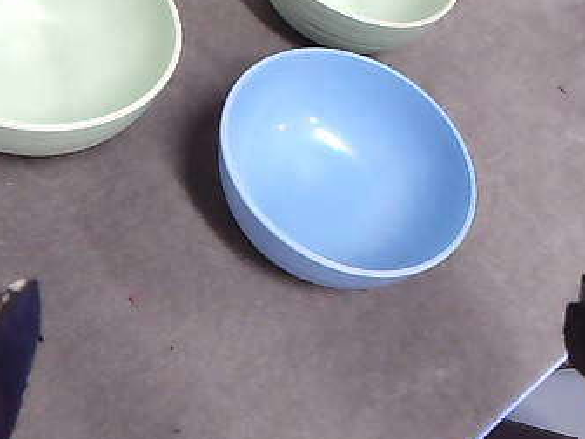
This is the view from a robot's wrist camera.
What is the fingertip distance to the blue bowl seen at (349, 171)? No need to be exact. Say it as you would aloud.
three hundred twenty millimetres

